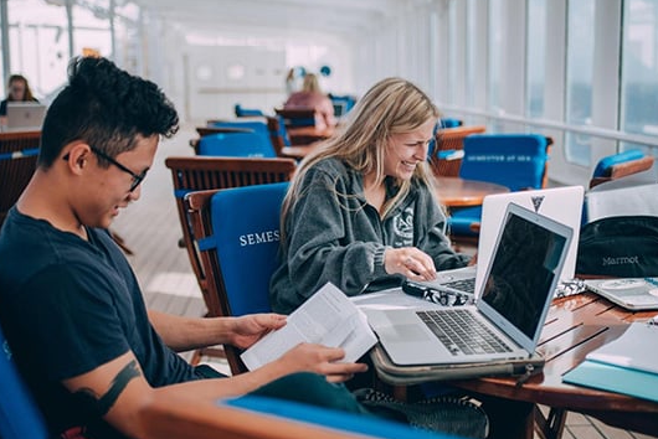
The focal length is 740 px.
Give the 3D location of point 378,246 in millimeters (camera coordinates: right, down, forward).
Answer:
(133, 73, 2013)

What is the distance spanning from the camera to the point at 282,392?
41.8 inches

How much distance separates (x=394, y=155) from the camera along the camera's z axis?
88.6 inches

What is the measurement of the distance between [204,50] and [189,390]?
96.2ft

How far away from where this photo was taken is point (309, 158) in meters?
2.24

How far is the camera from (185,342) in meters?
1.76

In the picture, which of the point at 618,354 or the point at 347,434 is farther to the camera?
the point at 618,354

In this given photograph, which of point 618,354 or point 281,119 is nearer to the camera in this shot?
point 618,354

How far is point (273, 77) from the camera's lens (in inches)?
1190

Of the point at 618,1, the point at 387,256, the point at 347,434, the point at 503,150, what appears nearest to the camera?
the point at 347,434

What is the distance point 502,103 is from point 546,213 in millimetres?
6682

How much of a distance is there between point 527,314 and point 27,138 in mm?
3920

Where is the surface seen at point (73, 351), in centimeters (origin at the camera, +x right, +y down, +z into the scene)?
(-40, 21, 116)

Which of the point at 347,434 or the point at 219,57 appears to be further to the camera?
the point at 219,57

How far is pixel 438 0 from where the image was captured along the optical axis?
1088 cm

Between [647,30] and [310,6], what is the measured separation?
47.3 feet

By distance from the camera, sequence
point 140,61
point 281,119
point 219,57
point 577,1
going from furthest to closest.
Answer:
point 219,57 > point 140,61 > point 281,119 > point 577,1

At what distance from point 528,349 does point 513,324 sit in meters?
0.10

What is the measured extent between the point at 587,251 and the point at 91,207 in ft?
4.71

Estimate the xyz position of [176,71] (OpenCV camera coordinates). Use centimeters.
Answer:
(-593, -578, 2894)

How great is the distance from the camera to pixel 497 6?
902cm

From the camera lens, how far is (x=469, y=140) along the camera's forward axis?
181 inches

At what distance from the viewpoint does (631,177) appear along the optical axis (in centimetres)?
229
